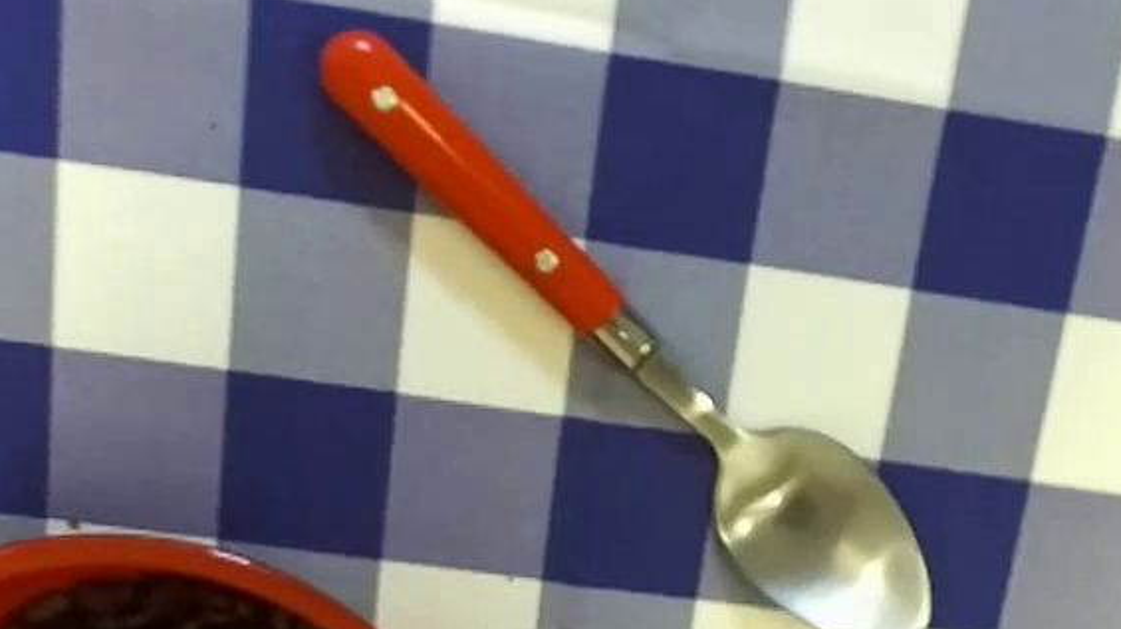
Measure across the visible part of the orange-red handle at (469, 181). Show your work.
True size ≈ 8.6 cm
Opposite edges: (329, 41), (608, 320)
Size in the image = √((608 − 329)² + (320 − 41)²) = 395 px
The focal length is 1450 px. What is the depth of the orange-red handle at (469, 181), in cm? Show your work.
Distance from the camera = focal length × true size / size in the image = 1450 × 8.6 / 395 = 31.6 cm
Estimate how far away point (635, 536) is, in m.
0.367
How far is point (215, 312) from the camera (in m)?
0.344
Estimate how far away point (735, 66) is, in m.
0.336
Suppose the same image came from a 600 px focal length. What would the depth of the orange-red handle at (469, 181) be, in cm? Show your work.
Distance from the camera = focal length × true size / size in the image = 600 × 8.6 / 395 = 13.1 cm
